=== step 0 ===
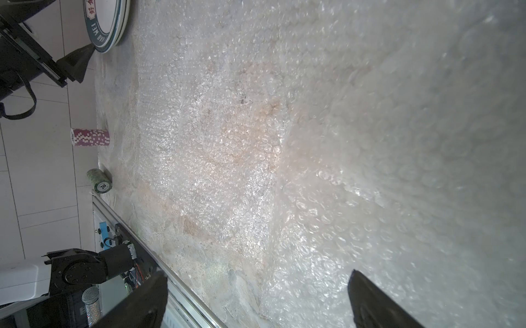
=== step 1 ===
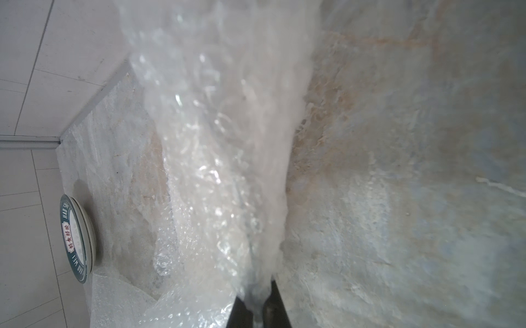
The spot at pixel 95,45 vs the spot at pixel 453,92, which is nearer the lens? spot at pixel 453,92
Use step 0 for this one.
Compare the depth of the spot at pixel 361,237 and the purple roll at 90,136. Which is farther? purple roll at 90,136
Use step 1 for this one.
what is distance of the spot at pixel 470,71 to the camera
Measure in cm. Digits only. 8.8
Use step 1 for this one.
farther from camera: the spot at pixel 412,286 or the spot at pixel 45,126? spot at pixel 45,126
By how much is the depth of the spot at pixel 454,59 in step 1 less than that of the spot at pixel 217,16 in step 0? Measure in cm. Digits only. 14.5
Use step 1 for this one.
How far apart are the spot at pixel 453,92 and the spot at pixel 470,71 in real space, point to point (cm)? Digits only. 1.0
